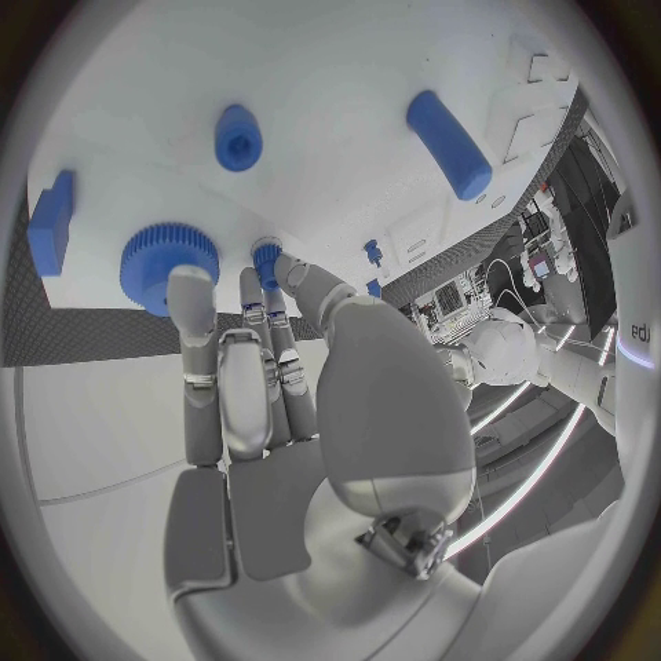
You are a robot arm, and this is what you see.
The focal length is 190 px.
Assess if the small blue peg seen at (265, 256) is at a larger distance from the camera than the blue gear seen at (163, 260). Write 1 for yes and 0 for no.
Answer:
1
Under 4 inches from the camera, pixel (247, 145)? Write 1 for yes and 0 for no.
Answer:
1
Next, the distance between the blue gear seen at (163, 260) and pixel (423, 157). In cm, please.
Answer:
15.3 centimetres
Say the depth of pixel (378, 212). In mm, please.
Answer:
130 millimetres
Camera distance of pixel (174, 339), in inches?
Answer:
6.7 inches
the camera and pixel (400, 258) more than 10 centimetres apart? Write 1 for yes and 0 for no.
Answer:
1
